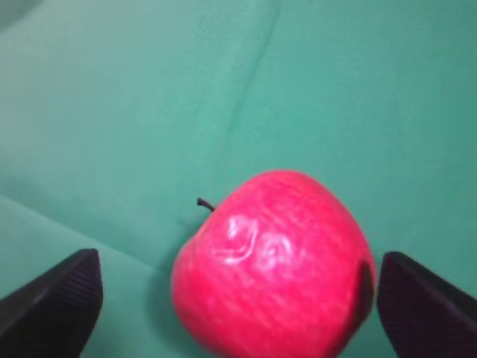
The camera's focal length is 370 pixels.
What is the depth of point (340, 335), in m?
0.12
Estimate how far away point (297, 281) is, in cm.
11.8
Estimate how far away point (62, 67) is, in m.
0.20
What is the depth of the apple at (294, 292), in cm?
12.5
